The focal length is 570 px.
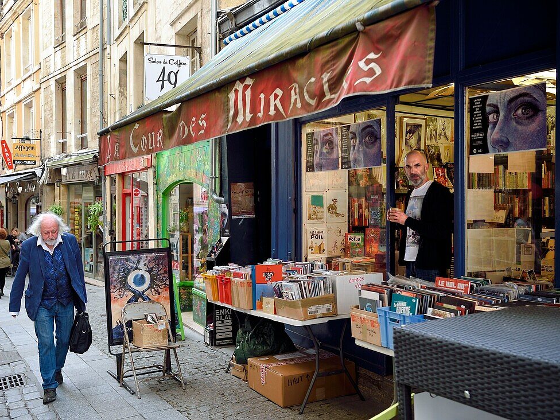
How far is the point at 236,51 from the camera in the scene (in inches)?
251

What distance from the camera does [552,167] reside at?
15.2 feet

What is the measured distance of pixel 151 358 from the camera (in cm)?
681

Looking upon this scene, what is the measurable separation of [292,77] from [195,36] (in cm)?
826

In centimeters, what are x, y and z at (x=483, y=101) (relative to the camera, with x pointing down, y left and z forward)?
(-88, -165, 461)

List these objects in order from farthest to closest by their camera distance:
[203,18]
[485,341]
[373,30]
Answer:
1. [203,18]
2. [373,30]
3. [485,341]

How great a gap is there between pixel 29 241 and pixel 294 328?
3.21 metres

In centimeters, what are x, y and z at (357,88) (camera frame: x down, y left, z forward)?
(-64, -41, 299)

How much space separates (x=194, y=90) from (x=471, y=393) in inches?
154

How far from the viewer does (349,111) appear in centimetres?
627

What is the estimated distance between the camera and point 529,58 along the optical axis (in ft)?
13.6

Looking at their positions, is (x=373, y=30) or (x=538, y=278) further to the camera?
(x=538, y=278)

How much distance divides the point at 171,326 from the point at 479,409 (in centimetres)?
490

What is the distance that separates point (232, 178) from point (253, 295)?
3.09 meters

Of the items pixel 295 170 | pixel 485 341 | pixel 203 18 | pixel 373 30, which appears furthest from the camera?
pixel 203 18

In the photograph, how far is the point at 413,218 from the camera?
17.1ft

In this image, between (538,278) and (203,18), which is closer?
(538,278)

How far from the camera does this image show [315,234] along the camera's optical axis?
697 cm

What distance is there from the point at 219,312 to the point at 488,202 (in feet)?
12.3

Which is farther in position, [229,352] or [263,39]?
[229,352]

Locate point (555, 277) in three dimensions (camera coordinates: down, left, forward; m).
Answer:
(0.47, -1.89, 3.91)

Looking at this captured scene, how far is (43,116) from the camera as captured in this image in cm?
2008

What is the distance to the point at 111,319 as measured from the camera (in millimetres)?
5910
